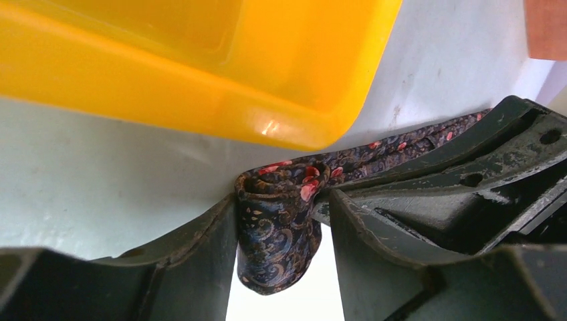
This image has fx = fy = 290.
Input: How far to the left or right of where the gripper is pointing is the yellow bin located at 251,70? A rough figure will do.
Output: 0.01 m left
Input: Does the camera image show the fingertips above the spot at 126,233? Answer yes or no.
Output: yes
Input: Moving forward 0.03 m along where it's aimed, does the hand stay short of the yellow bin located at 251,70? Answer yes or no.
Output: no
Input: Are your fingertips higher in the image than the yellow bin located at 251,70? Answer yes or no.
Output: no
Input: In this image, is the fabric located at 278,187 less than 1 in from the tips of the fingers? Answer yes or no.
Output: yes
